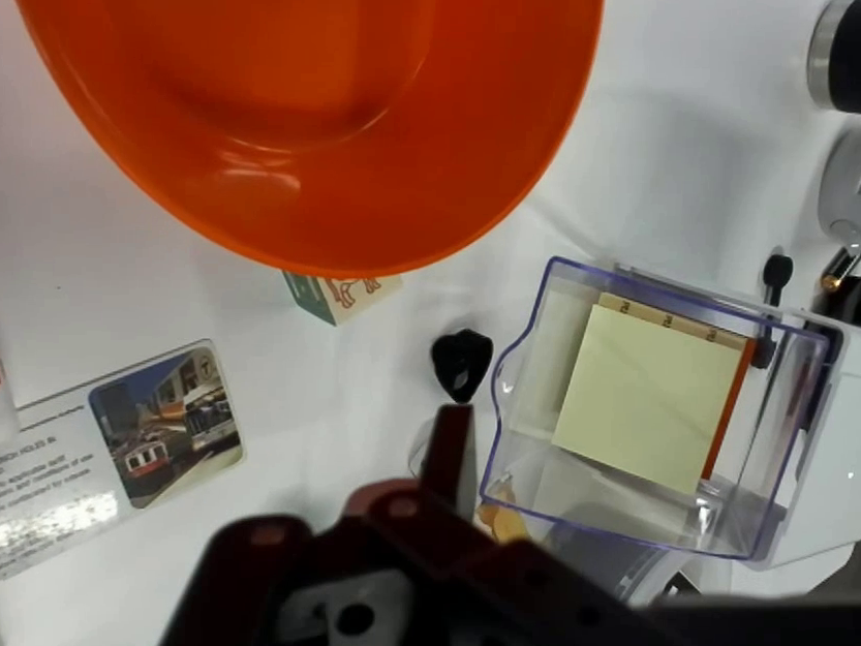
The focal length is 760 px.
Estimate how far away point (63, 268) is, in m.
0.23
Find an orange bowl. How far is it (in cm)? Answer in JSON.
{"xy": [306, 104], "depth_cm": 26.6}
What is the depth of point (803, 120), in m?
0.51
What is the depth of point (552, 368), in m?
0.41
